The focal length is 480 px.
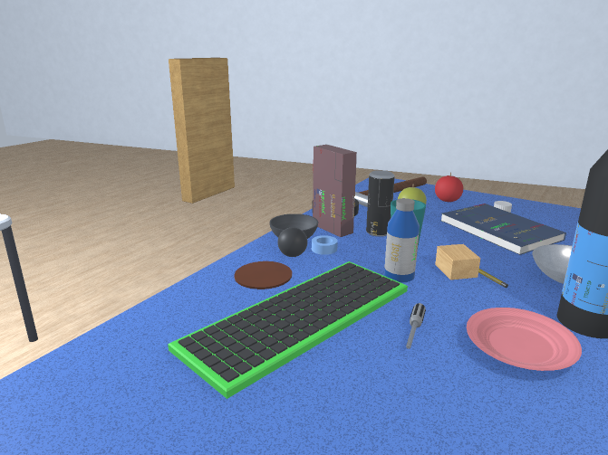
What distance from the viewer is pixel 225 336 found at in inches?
25.38

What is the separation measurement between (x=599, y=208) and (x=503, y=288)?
0.769 feet

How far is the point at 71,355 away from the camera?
25.15 inches

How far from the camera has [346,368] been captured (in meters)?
0.60

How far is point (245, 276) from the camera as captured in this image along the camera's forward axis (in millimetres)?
834

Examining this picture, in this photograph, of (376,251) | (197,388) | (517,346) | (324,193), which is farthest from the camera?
(324,193)

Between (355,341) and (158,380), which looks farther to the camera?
(355,341)

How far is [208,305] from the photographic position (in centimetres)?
75.3

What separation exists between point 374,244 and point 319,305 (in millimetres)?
293

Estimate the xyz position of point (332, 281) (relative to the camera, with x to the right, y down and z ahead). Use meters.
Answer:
(0.047, 0.090, 0.786)

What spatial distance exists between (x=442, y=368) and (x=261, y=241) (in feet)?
1.61

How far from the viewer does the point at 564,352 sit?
2.002 feet

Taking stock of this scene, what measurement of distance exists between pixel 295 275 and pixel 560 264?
496mm

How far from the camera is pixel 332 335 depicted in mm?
667

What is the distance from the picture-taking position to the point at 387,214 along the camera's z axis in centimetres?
99.0

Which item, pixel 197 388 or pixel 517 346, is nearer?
pixel 197 388

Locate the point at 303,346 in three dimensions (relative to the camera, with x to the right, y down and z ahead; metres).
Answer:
(-0.001, 0.157, 0.628)

